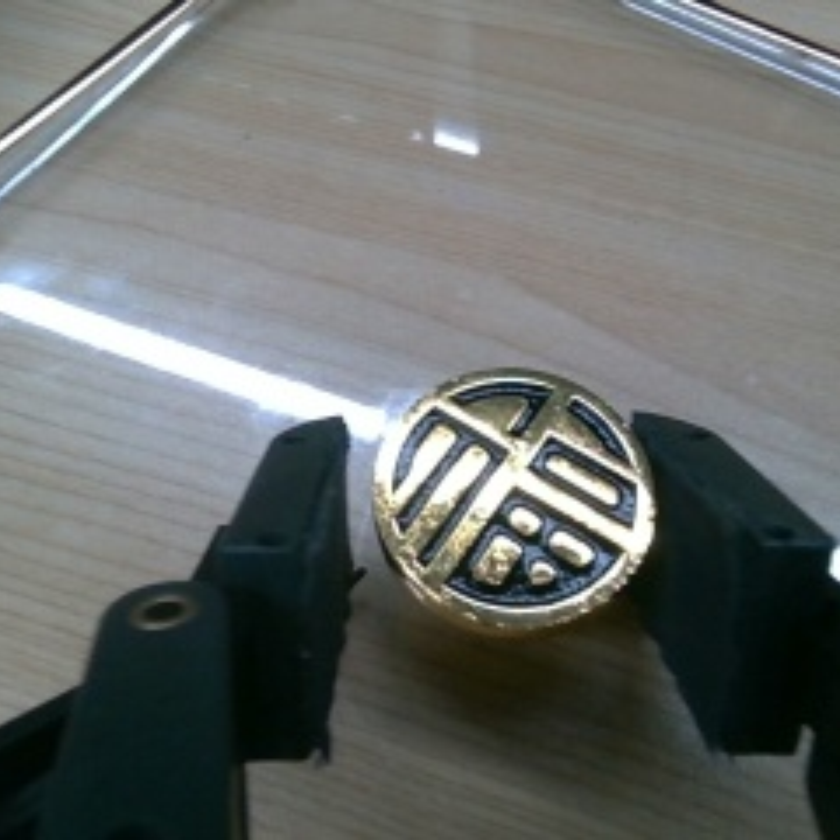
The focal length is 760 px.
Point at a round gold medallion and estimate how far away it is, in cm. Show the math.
Position in the image: (512, 498)
Opposite edges: (376, 500), (652, 500)
Apparent span = 652 - 376 = 276 px
Physical span ~ 3.1 cm
Distance from the camera = focal length * physical span / apparent span = 760 * 3.1 / 276 = 8.5 cm
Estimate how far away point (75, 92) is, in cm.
16.5
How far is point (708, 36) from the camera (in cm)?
16.7
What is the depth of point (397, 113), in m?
0.159
